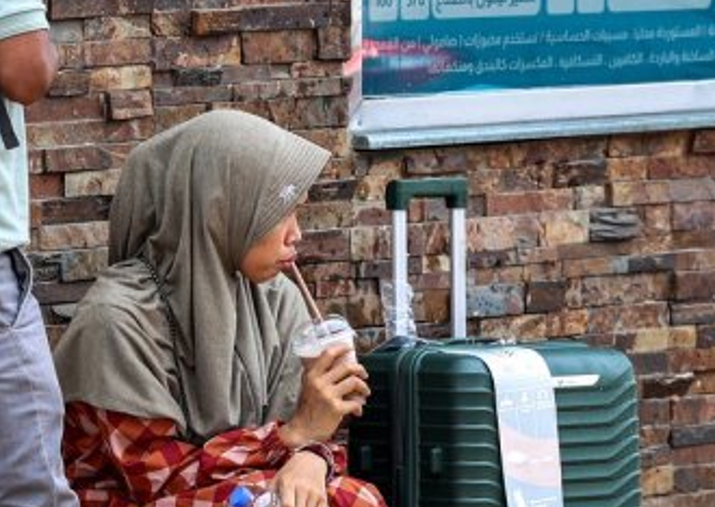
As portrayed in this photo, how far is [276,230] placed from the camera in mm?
11562

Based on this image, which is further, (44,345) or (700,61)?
(700,61)

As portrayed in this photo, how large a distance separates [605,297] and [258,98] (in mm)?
1327

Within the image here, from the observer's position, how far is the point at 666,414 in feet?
46.5

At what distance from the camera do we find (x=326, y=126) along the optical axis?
1314cm

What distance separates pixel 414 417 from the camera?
11.9 m

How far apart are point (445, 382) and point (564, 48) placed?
216 cm

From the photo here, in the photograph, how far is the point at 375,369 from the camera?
12102mm

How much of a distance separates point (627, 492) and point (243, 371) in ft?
2.95

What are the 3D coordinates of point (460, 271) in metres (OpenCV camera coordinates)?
(0.19, 0.03, 12.49)

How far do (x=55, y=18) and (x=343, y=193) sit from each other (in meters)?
1.02

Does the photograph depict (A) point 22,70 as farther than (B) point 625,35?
No

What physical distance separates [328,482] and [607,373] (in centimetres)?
85

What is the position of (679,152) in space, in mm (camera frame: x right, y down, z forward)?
(672, -211, 14134)

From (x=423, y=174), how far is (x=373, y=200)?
0.15 meters

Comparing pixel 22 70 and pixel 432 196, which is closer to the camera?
pixel 22 70

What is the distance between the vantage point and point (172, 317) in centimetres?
1167

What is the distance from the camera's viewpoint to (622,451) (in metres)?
12.2

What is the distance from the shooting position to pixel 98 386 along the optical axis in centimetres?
1145

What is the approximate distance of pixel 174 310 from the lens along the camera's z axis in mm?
11656

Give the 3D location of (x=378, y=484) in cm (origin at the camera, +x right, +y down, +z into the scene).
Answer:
(4, 41, 1214)
